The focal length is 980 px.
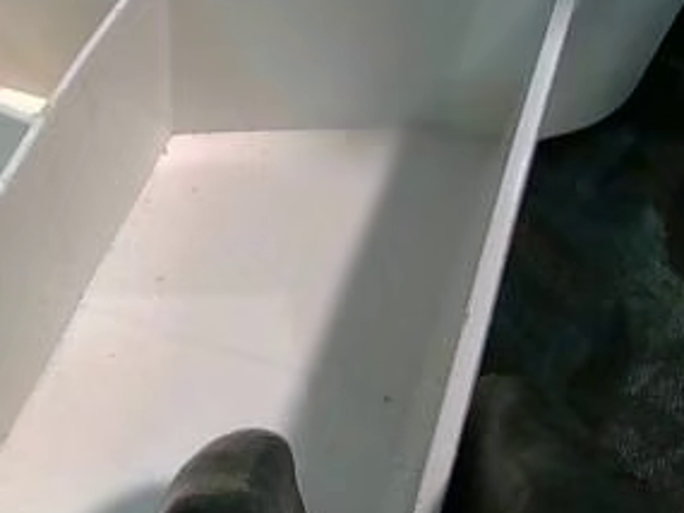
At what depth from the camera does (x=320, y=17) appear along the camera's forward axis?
0.550 ft

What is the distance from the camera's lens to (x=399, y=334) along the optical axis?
0.481ft

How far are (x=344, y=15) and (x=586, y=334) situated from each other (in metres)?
0.067

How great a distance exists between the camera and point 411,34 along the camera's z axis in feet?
0.562

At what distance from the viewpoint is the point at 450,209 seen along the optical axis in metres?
0.167

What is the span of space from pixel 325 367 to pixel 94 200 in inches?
1.74

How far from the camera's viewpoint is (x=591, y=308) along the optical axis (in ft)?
0.508

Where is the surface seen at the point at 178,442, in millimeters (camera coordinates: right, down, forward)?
(-23, 26, 133)

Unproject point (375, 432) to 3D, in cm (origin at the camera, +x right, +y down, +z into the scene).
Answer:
(0.5, 2.5, 13.4)

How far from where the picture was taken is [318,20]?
0.168 metres

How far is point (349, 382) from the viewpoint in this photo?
14.1 cm

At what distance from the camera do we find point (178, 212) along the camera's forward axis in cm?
16.4

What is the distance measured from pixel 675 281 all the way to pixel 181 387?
0.266 feet

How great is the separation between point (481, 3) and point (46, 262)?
0.084 m

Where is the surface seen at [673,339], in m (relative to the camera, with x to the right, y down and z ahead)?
(0.051, 0.013, 0.150)

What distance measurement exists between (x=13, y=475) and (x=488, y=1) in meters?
0.108

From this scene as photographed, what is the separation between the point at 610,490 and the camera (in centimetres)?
7.4

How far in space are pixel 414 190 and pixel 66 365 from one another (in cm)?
6.8
